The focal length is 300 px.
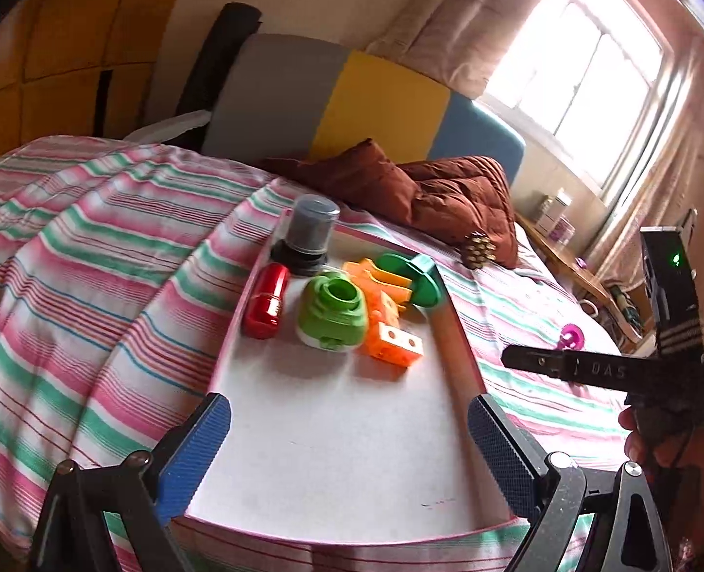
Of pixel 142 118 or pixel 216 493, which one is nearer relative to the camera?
pixel 216 493

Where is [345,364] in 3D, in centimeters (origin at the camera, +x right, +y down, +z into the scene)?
(-0.5, 5.8, 21.7)

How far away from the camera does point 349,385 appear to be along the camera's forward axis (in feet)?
0.667

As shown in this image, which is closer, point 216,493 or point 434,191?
point 216,493

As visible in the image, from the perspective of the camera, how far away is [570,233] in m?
1.309

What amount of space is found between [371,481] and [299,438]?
5.1 cm

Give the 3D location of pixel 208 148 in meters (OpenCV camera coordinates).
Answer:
(-0.495, -0.491, 0.880)

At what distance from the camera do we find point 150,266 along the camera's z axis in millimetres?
221

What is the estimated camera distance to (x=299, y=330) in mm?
207

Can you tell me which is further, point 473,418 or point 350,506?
point 350,506

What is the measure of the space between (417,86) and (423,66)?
0.142 meters

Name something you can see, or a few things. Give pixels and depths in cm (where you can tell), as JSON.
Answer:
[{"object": "grey capped jar", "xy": [310, 234], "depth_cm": 26.7}, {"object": "red cylinder", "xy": [267, 303], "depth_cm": 20.4}, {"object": "pink ring", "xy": [571, 334]}, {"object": "studded bronze ball", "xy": [479, 249], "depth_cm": 46.3}]

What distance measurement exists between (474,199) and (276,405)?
59.5 centimetres

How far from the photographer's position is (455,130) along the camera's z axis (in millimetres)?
905

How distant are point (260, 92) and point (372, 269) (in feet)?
2.906

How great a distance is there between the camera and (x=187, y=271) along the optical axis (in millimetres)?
220

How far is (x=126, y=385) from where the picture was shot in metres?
0.135

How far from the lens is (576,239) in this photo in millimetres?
1422
